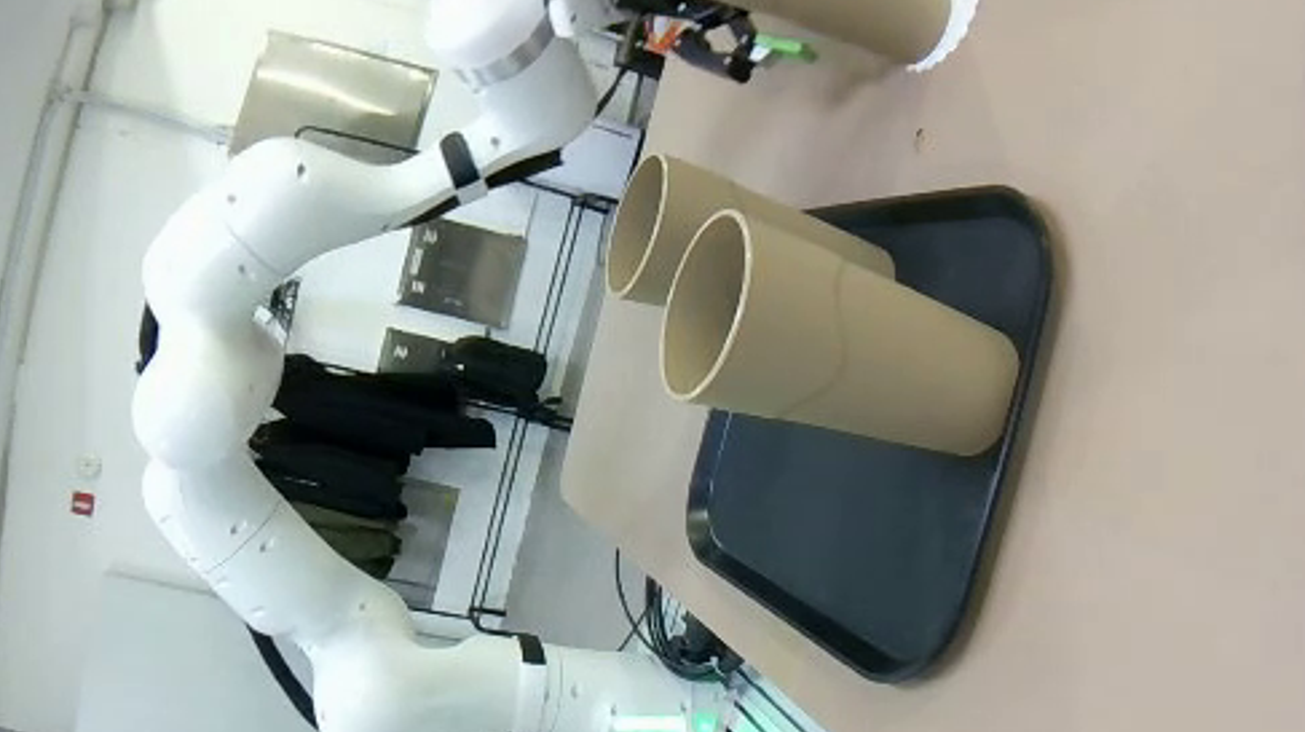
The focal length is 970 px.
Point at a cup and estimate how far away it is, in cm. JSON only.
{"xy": [783, 331], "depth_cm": 38.3}
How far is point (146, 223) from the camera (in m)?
3.954
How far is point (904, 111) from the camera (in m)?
0.568
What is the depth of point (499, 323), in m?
4.271
